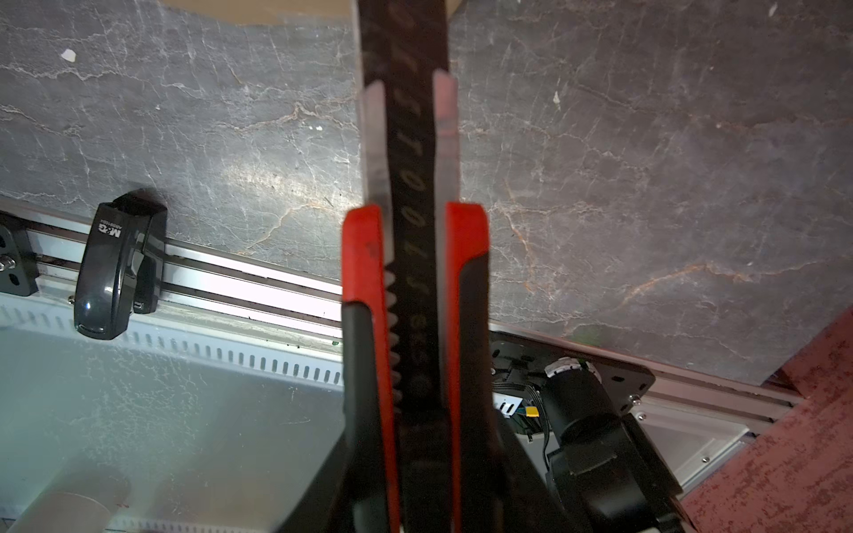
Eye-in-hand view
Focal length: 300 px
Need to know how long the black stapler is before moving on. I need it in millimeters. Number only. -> 107
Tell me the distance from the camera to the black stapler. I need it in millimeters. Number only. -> 220
